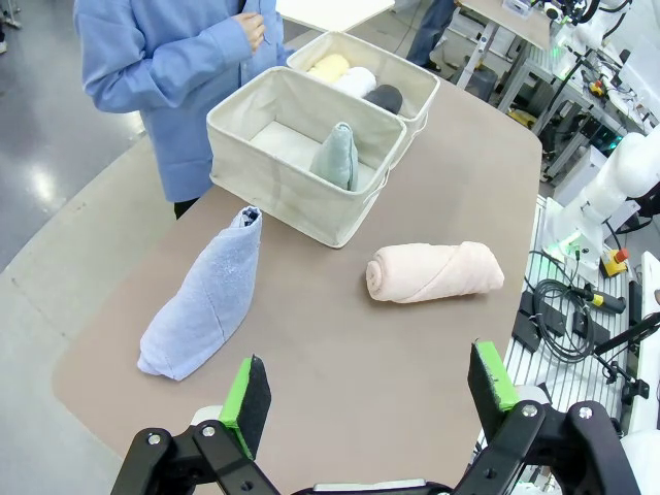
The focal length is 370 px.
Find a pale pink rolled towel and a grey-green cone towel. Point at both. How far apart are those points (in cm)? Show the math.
Pale pink rolled towel: pixel (433, 272), depth ≈ 55.5 cm
Grey-green cone towel: pixel (336, 158), depth ≈ 55.8 cm
Difference in the image plane ≈ 22.9 cm
Depth difference = 55.8 - 55.5 = 0.3 cm
Distance = √(difference in the image plane² + depth difference²) = √(22.9² + 0.3²) = 22.9 cm
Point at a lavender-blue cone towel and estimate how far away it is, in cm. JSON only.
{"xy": [206, 300], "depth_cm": 42.2}
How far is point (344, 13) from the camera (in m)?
1.166
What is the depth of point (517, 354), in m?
0.755
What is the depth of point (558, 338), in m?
0.796
